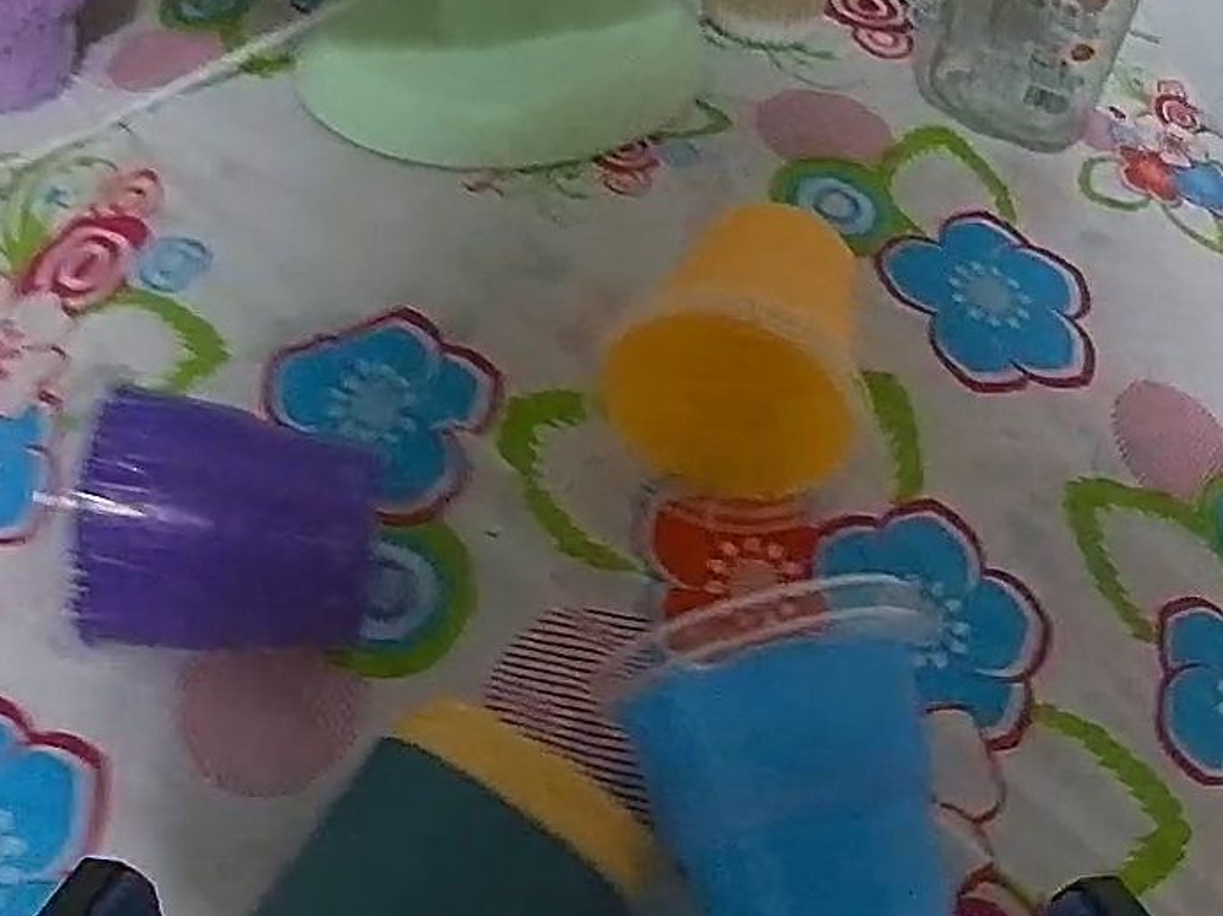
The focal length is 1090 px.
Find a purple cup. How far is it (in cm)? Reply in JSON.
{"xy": [218, 528], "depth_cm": 24.4}
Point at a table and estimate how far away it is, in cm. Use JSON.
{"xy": [1151, 422], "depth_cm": 35.0}
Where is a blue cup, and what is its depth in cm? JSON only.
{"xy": [789, 794], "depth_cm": 22.4}
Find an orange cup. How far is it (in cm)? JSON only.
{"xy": [732, 360], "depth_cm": 27.7}
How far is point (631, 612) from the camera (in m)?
0.30
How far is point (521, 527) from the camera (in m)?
0.31
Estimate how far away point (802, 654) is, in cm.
23.1
